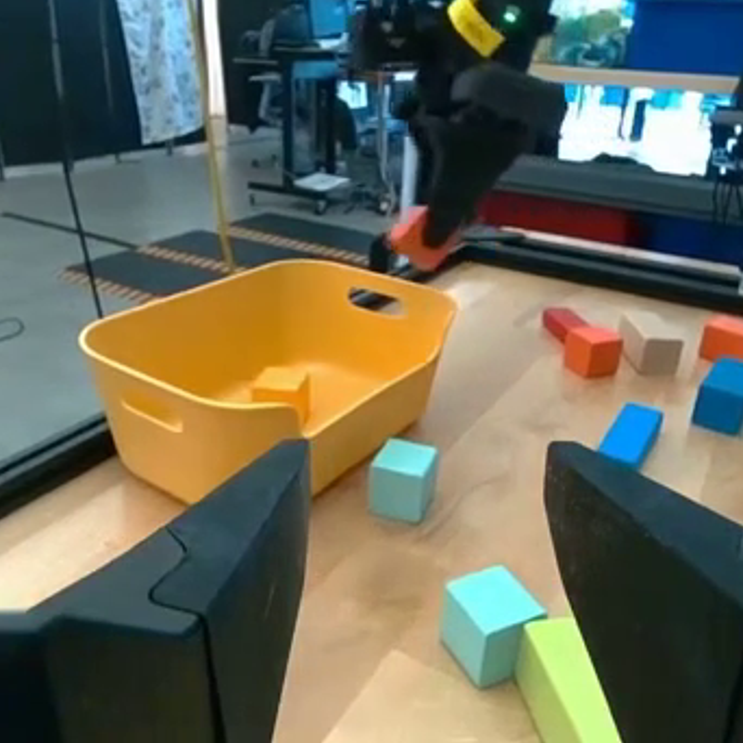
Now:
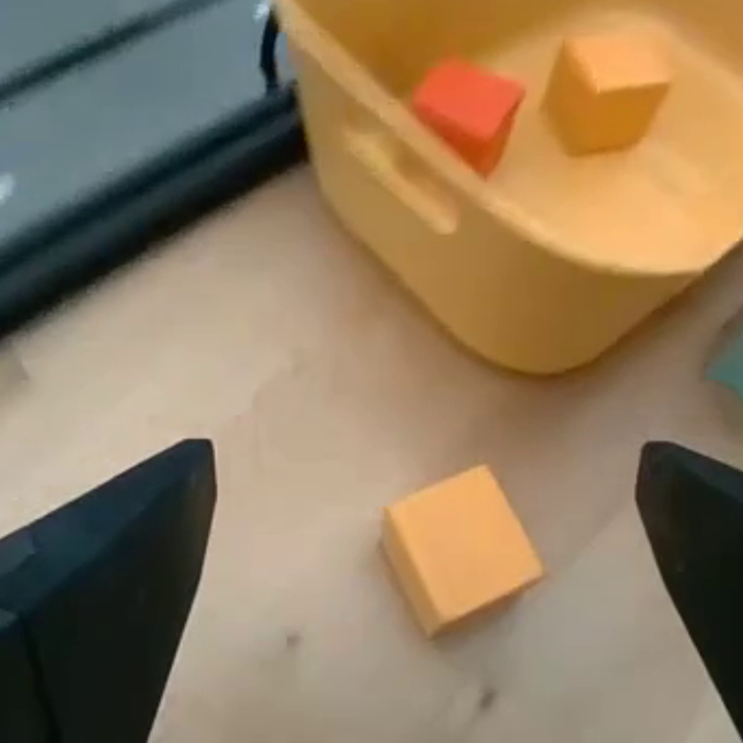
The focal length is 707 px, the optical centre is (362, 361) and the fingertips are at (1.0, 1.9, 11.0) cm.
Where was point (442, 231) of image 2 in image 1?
[177, 431]
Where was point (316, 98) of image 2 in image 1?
[107, 390]
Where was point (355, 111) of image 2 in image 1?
[125, 385]
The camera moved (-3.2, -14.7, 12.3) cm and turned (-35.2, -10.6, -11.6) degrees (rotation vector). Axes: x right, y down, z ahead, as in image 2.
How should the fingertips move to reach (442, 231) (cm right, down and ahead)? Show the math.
Match in image 1: (177, 431)
Lens distortion: small
Corrected for the turn = (177, 431) rotated by (35.2, 10.6, 11.6) degrees = (335, -65)
Parallax in y = -65 - 231 = -296 px
Pixels from centre = -65 - 361 = -426 px
Depth = (focal length · move down - pixels from centre · move ahead) / parallax = (707 · (-14.7) - (-426) · 12.3) / (-296) = (-10392.9 - (-5239.8)) / (-296) = -5153.1 / (-296) = 17.4 cm
Right of the camera = (x - centre x) · depth / focal length = (442 - 362) · 17.4 / 707 = 2.0 cm
Down from the camera = (y - centre y) · depth / focal length = (231 - 361) · 17.4 / 707 = -3.2 cm
Offset = (right, down, depth) - fingertips = (2.0, -3.2, 17.4) - (1.0, 1.9, 11.0) = (1.0, -5.1, 6.4) cm
Between the fingers? no
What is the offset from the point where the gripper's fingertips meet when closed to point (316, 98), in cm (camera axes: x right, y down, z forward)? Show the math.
Match in image 1: (107, 390)
Lens distortion: small
Corrected for the turn = (107, 390) rotated by (35.2, 10.6, 11.6) degrees = (263, -133)
Parallax in y = -133 - 98 = -231 px
Pixels from centre = -133 - 361 = -494 px
Depth = (focal length · move down - pixels from centre · move ahead) / parallax = (707 · (-14.7) - (-494) · 12.3) / (-231) = (-10392.9 - (-6076.2)) / (-231) = -4316.7 / (-231) = 18.7 cm
Right of the camera = (x - centre x) · depth / focal length = (316 - 362) · 18.7 / 707 = -1.2 cm
Down from the camera = (y - centre y) · depth / focal length = (98 - 361) · 18.7 / 707 = -7.0 cm
Offset = (right, down, depth) - fingertips = (-1.2, -7.0, 18.7) - (1.0, 1.9, 11.0) = (-2.2, -8.9, 7.7) cm
Between the fingers? no
